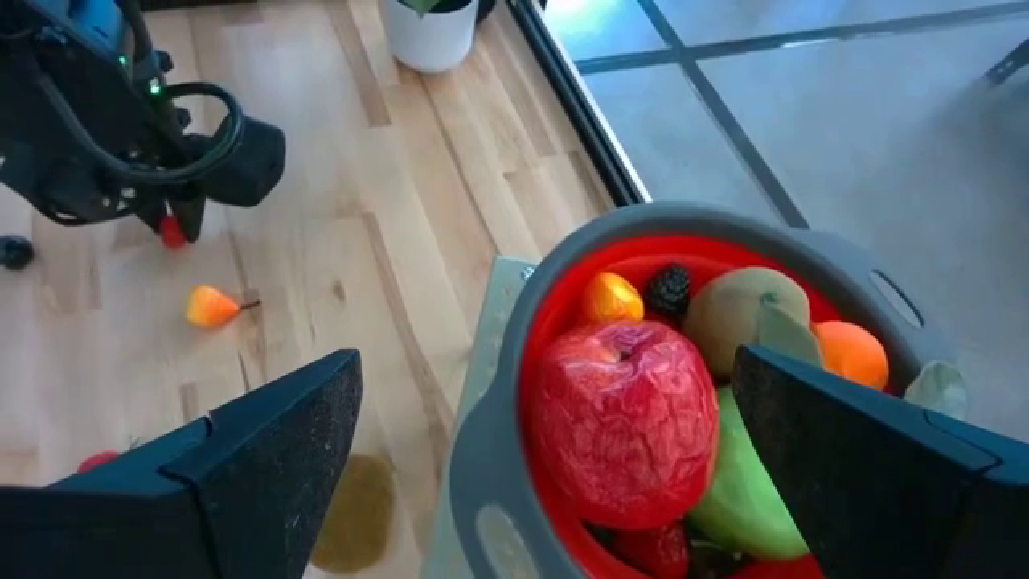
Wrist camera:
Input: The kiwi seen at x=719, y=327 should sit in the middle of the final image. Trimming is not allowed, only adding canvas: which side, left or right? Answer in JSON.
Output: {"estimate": "right"}
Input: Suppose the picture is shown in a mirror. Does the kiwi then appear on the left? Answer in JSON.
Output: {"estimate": "yes"}
